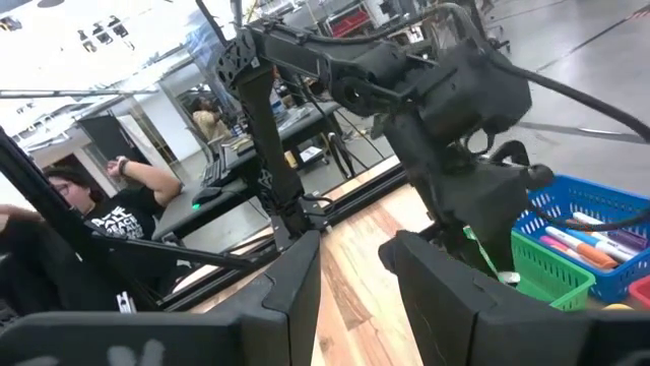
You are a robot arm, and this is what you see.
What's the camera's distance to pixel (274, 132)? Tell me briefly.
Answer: The camera is separated from pixel (274, 132) by 57.4 centimeters.
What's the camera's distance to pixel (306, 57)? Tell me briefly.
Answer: The camera is separated from pixel (306, 57) by 35.4 centimeters.
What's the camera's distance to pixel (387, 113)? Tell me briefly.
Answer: The camera is separated from pixel (387, 113) by 30.4 centimeters.
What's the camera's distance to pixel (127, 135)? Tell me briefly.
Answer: The camera is separated from pixel (127, 135) by 384.8 centimeters.
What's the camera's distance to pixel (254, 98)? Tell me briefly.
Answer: The camera is separated from pixel (254, 98) by 50.2 centimeters.
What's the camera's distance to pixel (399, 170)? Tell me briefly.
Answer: The camera is separated from pixel (399, 170) by 77.2 centimeters.
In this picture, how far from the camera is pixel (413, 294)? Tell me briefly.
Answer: The camera is separated from pixel (413, 294) by 8.7 centimeters.
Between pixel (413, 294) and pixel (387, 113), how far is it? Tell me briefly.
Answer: The direct distance between pixel (387, 113) and pixel (413, 294) works out to 23.9 centimeters.
